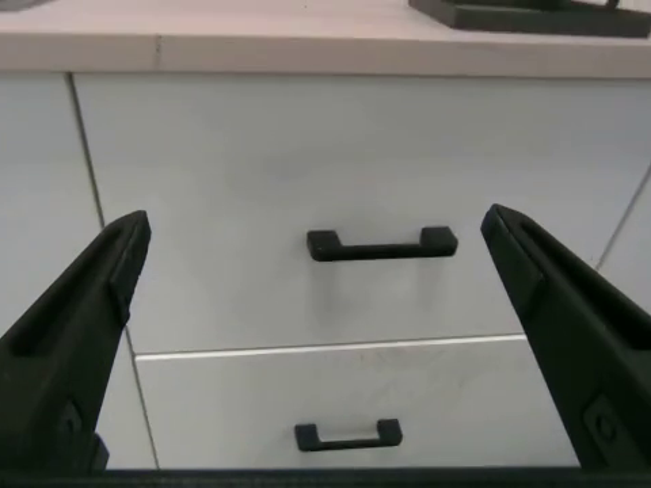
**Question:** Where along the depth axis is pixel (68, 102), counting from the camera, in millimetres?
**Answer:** Around 246 millimetres.

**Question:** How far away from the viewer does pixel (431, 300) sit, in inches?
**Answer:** 15.2 inches.

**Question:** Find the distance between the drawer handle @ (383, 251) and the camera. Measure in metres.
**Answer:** Around 0.327 metres.

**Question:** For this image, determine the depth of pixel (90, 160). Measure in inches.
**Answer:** I'd estimate 10.6 inches.

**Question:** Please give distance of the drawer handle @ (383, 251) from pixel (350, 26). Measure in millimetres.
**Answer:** The distance is about 150 millimetres.

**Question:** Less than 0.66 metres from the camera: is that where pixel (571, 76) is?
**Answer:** Yes.

